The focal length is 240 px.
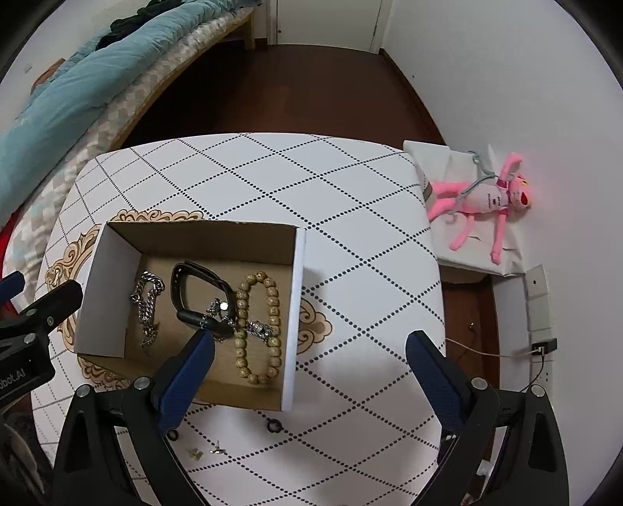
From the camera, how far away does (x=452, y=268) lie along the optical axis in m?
0.546

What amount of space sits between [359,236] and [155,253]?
0.677 feet

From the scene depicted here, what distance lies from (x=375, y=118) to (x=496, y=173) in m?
0.688

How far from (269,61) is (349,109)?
0.787m

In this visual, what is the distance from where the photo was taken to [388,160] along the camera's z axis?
278 millimetres

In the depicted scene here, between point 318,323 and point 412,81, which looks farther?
point 412,81

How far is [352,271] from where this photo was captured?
0.222 metres

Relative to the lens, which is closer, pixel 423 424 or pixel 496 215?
pixel 423 424

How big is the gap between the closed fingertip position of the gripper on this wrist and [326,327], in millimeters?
76

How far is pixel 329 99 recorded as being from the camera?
100.4 centimetres

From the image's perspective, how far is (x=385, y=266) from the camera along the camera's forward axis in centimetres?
22.6

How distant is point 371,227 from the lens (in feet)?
0.788

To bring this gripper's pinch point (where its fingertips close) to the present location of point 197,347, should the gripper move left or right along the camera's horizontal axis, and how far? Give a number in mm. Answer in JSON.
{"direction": "left", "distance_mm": 46}

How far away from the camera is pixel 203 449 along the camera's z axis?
0.152 m

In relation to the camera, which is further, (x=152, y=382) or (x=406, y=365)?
(x=406, y=365)

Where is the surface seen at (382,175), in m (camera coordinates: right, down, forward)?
(0.087, -0.107, 0.268)

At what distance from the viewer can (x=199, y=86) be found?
101.4 cm

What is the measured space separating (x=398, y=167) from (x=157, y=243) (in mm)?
287

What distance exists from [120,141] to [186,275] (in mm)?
478

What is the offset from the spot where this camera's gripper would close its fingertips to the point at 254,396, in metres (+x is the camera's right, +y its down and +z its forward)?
(-0.040, 0.056, 0.017)

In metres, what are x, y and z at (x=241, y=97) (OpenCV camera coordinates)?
(-0.353, -0.856, 0.973)

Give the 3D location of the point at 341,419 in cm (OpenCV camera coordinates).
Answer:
(2.7, 13.3, 17.4)

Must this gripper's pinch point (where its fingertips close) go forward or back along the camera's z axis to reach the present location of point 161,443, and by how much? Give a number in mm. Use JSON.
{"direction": "back", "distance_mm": 90}

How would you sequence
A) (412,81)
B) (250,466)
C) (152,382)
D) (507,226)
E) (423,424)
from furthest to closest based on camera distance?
(412,81) → (507,226) → (423,424) → (250,466) → (152,382)

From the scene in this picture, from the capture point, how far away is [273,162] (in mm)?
262

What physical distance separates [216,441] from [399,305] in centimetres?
21.1

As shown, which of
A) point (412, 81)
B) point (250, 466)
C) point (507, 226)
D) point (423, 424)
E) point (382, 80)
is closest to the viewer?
point (250, 466)
